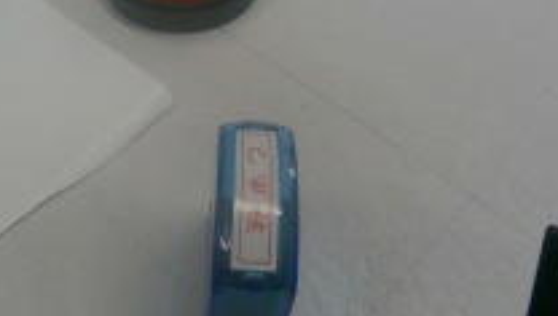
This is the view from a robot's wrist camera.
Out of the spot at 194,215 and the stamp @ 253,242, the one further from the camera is the spot at 194,215.
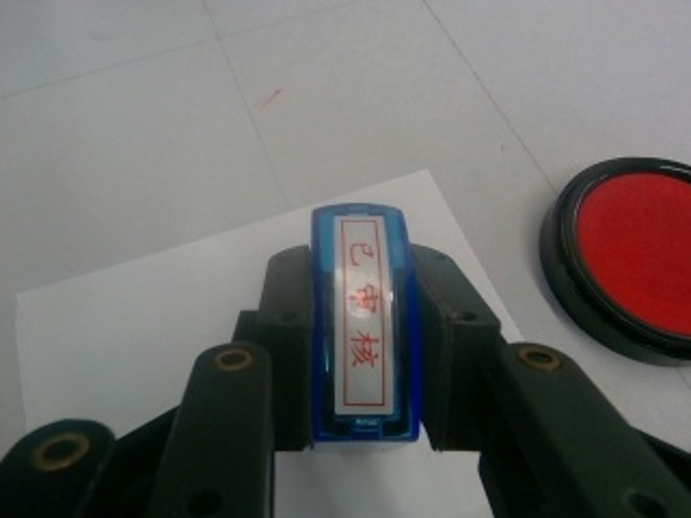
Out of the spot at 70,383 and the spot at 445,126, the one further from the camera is the spot at 445,126.
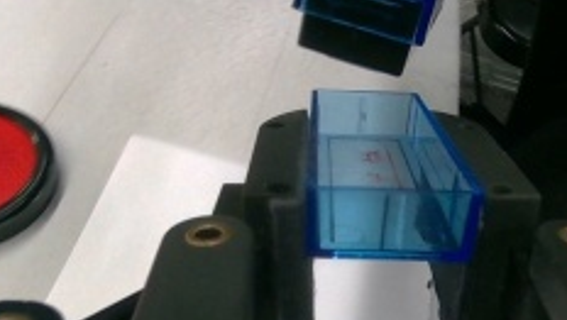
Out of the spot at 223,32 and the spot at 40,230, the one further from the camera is the spot at 223,32.
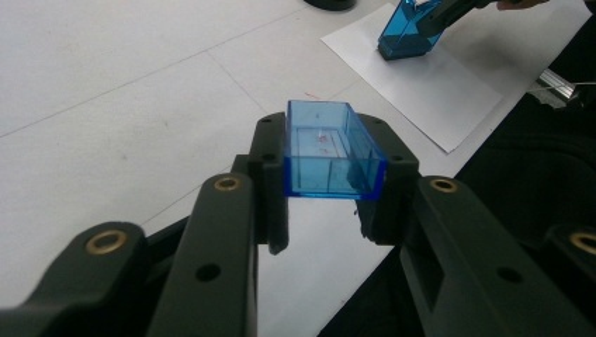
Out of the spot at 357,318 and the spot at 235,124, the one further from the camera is the spot at 235,124.
